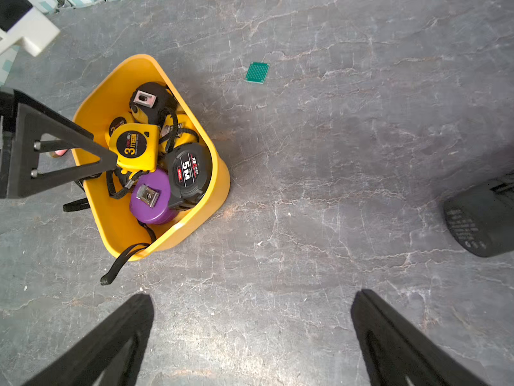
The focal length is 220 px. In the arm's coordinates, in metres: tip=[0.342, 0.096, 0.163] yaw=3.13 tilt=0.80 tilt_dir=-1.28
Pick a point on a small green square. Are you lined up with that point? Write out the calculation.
Small green square: at (257, 70)
Spot straight below the gripper: (294, 277)
Error right in the picture ≈ -0.038 m
Error up in the picture ≈ 0.261 m
Picture right, in the arm's axes = (cos(yaw), sin(yaw)) = (cos(3.13), sin(3.13)) = (-1.000, 0.012)
Picture up, in the arm's axes = (-sin(yaw), cos(yaw)) = (-0.012, -1.000)
Move = error right × picture right + error up × picture up = -0.038 × (-1.000, 0.012) + 0.261 × (-0.012, -1.000) = (0.035, -0.261) m
New position = tip + move = (0.342, 0.096) + (0.035, -0.261) = (0.377, -0.165) m
Distance to move = √(0.035² + (-0.261)²) = 0.263 m
Lined up (within 0.02 m)? 0.263 ≥ 0.02, so no
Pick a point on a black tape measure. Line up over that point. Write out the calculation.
Black tape measure: at (189, 158)
Spot straight below the gripper: (294, 277)
Error right in the picture ≈ -0.115 m
Error up in the picture ≈ 0.127 m
Picture right, in the arm's axes = (cos(yaw), sin(yaw)) = (cos(3.13), sin(3.13)) = (-1.000, 0.012)
Picture up, in the arm's axes = (-sin(yaw), cos(yaw)) = (-0.012, -1.000)
Move = error right × picture right + error up × picture up = -0.115 × (-1.000, 0.012) + 0.127 × (-0.012, -1.000) = (0.113, -0.128) m
New position = tip + move = (0.342, 0.096) + (0.113, -0.128) = (0.455, -0.032) m
Distance to move = √(0.113² + (-0.128)²) = 0.171 m
Lined up before the move (within 0.02 m)? 0.171 ≥ 0.02, so no
